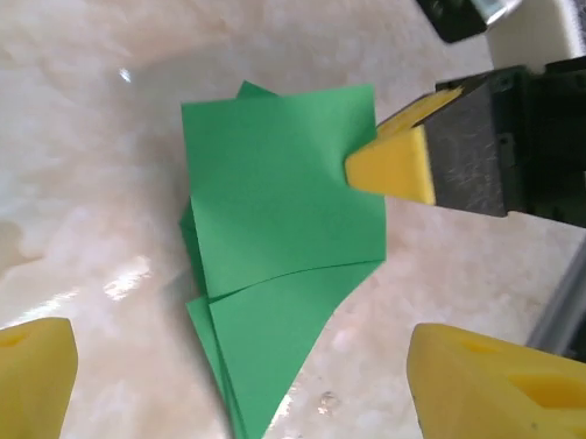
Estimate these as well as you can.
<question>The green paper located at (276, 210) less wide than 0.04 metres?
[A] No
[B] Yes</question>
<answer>[A]</answer>
